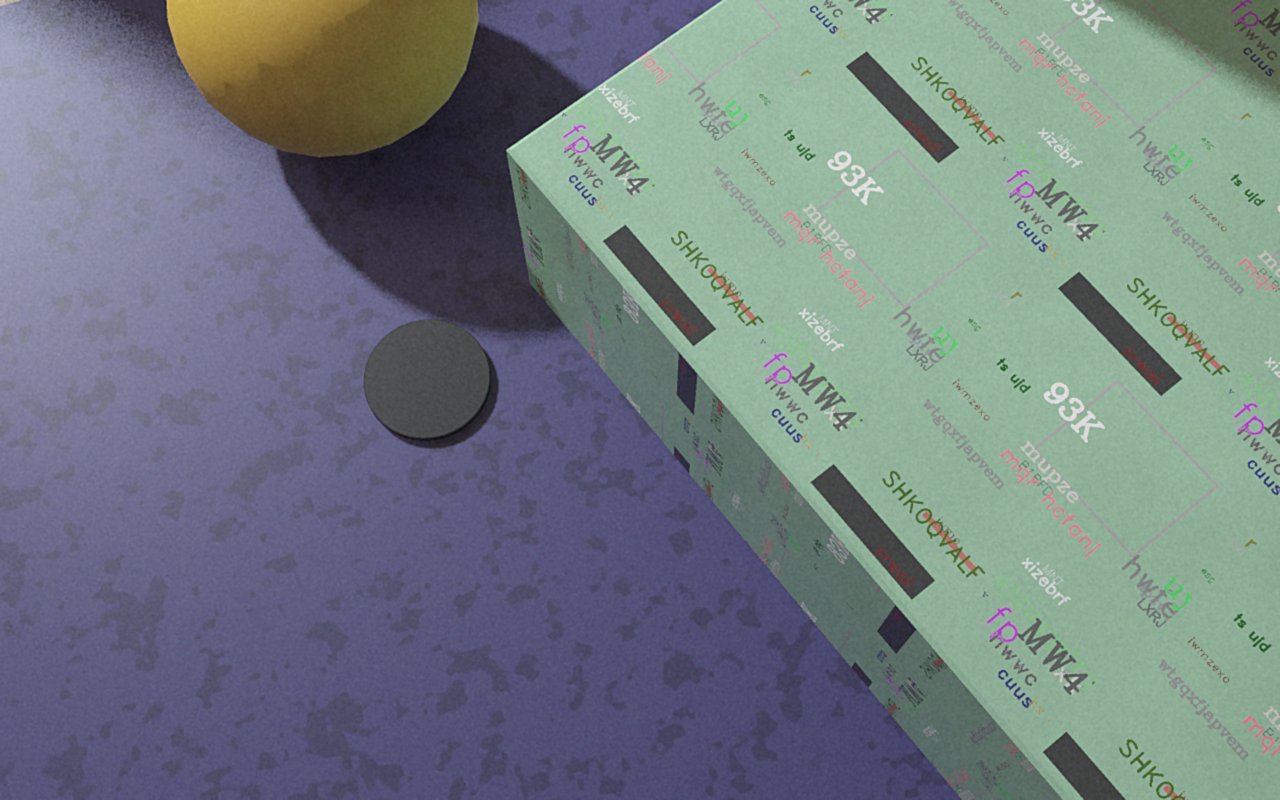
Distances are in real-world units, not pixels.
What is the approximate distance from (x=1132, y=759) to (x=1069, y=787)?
1.0 cm

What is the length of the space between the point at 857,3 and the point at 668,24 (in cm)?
7.4

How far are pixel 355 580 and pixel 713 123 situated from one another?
0.362 feet

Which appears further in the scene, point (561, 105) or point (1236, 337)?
point (561, 105)

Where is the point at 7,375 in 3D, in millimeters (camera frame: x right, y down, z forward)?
(-126, -5, 316)

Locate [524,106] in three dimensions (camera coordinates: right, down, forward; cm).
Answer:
(-2.4, -6.2, 33.6)

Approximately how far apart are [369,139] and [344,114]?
0.011m

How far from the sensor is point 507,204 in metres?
0.328

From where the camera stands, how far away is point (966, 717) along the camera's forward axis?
0.249m

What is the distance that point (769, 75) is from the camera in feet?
0.891

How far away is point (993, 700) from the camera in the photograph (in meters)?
0.236

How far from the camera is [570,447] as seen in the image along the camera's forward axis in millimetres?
310

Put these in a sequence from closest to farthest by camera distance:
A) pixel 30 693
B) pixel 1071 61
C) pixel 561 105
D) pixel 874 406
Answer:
pixel 874 406
pixel 1071 61
pixel 30 693
pixel 561 105

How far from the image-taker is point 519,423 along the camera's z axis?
31.2 centimetres

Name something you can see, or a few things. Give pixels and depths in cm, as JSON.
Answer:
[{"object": "coin", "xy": [427, 380], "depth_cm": 31.3}]

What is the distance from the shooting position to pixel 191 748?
0.957 ft

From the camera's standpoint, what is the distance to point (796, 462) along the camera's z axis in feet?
0.815

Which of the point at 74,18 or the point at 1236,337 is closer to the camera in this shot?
the point at 1236,337
